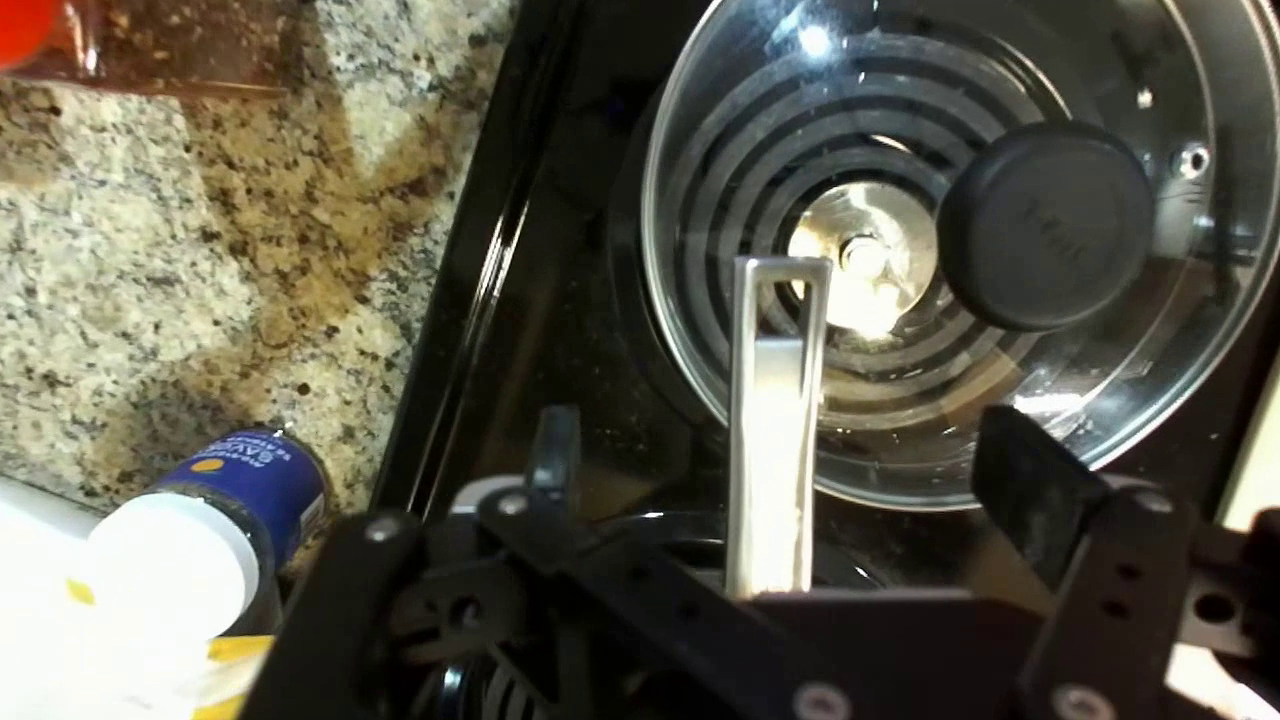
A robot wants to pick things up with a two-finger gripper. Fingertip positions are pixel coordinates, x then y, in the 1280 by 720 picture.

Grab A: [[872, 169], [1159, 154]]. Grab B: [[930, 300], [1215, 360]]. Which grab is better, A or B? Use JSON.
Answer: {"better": "A", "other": "finger_hits_object"}

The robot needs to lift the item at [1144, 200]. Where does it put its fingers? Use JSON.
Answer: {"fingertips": [[951, 340], [1067, 84]]}

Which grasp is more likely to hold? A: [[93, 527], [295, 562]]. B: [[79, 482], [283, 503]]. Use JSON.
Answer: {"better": "A", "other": "slips"}

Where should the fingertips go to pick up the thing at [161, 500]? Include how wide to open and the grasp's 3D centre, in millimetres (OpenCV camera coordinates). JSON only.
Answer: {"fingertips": [[115, 479], [269, 619]], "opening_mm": 86, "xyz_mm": [-192, 81, 314]}

